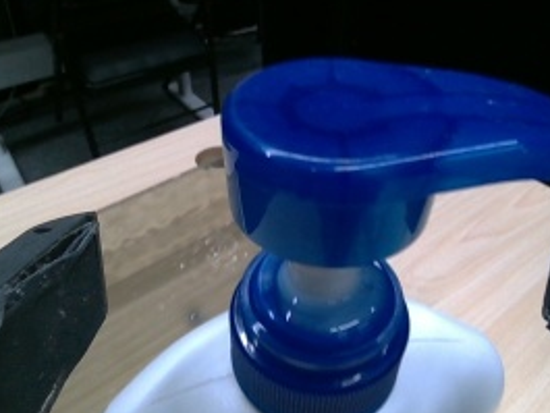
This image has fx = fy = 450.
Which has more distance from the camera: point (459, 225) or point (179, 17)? From the camera's viewpoint, the farther of point (179, 17) and point (459, 225) is point (179, 17).
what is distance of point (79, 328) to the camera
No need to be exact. Relative to the camera, point (79, 328) sits at a depth of 8cm.
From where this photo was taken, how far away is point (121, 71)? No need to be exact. The camera's distance to point (121, 71) comes out to 119cm.
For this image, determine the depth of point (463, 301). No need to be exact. As far as I can tell, point (463, 301) is 37cm from the camera.
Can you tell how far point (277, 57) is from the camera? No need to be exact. The photo places point (277, 57) at a depth of 146cm.
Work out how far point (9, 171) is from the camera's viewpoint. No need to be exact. The photo places point (9, 171) at a depth of 153cm.
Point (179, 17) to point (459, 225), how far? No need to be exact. In the real scene, point (179, 17) and point (459, 225) are separated by 119cm, point to point.
